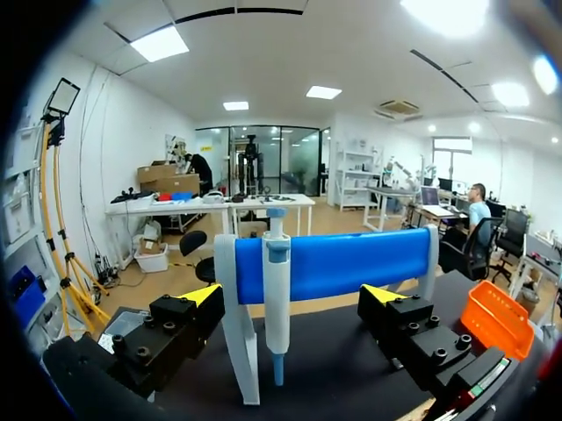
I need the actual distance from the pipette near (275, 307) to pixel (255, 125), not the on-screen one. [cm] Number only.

592

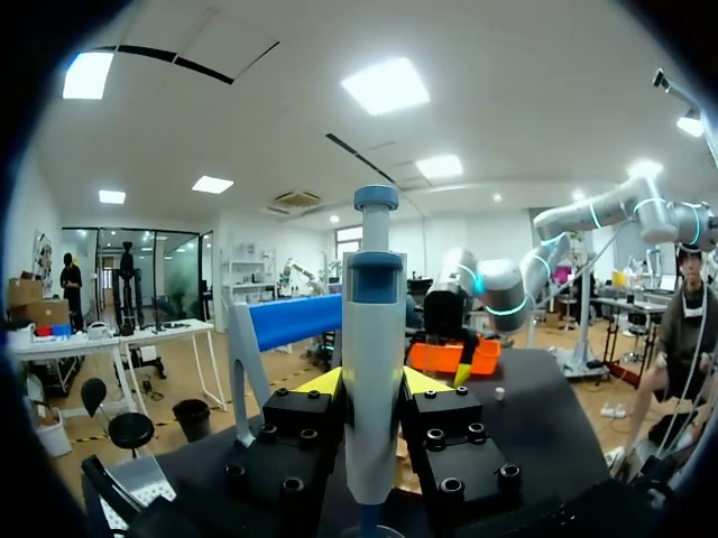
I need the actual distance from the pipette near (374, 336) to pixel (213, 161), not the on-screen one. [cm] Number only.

342

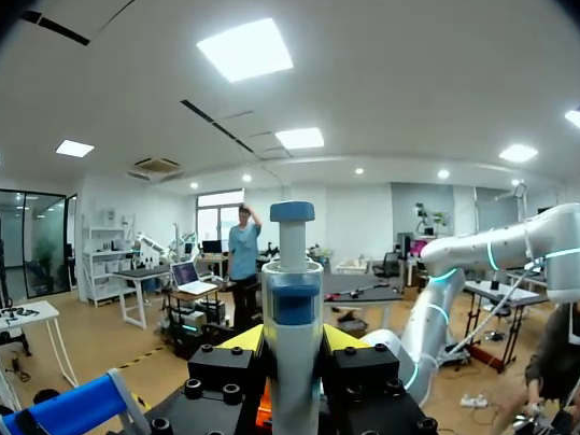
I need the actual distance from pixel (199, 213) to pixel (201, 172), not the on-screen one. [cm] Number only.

222

